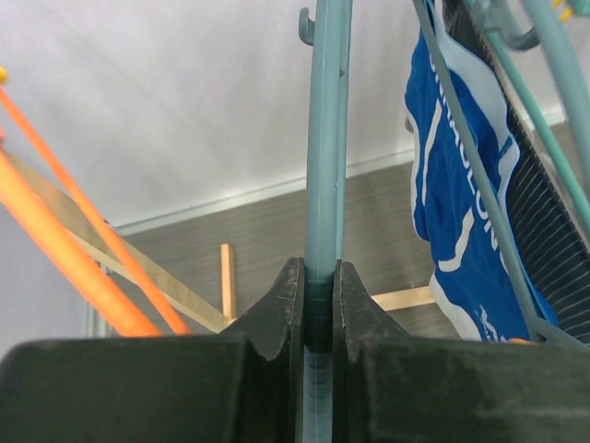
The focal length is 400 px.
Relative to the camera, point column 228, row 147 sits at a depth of 61 cm.
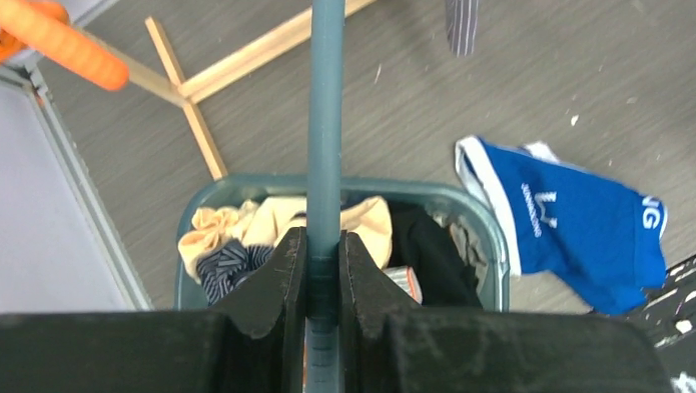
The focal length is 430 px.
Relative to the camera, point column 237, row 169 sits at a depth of 58 cm.
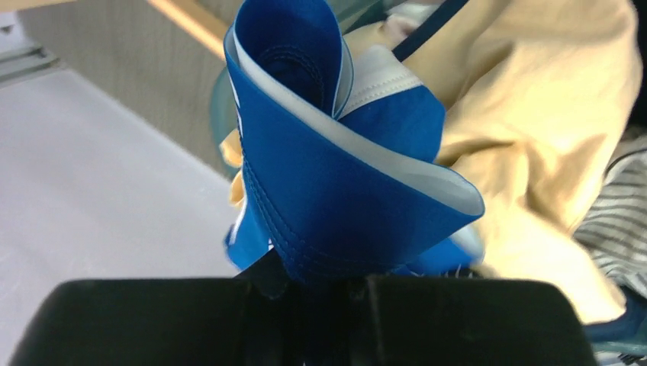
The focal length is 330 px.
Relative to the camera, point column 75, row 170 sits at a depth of 42 cm.
